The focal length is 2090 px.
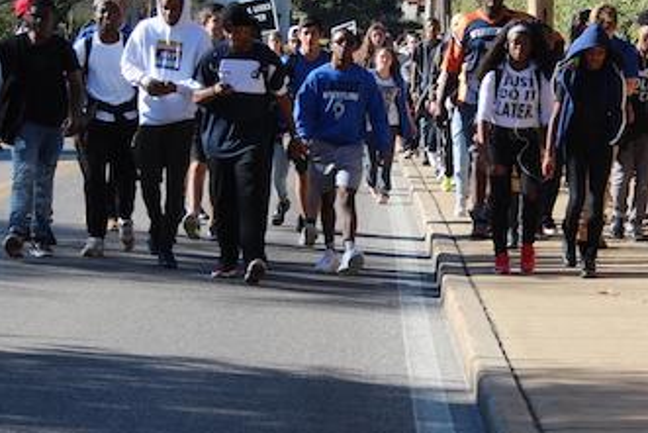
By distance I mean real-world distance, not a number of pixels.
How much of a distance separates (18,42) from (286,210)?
209 inches

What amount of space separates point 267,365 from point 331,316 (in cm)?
230

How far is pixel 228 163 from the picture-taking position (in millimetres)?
14781

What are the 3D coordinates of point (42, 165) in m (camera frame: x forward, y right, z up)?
(15.63, -2.09, 0.38)

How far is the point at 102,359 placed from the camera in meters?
11.1

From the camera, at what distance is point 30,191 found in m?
15.7

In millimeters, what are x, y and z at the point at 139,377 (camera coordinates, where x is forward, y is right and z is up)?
(10564, -922, -804)

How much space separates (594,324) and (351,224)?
379cm

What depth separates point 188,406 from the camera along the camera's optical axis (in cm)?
974

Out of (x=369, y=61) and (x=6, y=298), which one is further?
(x=369, y=61)

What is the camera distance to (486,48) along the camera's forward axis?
56.1 feet

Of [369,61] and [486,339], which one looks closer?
[486,339]

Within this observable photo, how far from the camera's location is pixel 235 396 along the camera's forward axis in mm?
10090

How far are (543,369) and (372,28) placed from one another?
13472 mm

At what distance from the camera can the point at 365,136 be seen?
1594cm

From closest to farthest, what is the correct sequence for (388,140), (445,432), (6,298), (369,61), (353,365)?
(445,432)
(353,365)
(6,298)
(388,140)
(369,61)

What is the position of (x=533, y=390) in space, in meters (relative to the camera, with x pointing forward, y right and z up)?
(9.89, 0.99, -0.82)

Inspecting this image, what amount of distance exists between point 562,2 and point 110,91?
62.0 ft

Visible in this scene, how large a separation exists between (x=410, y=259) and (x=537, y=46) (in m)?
2.77

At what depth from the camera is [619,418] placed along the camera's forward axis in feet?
30.3

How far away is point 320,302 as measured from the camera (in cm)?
1410

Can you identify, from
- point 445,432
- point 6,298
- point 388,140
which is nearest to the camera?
point 445,432

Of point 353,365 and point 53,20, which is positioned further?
point 53,20
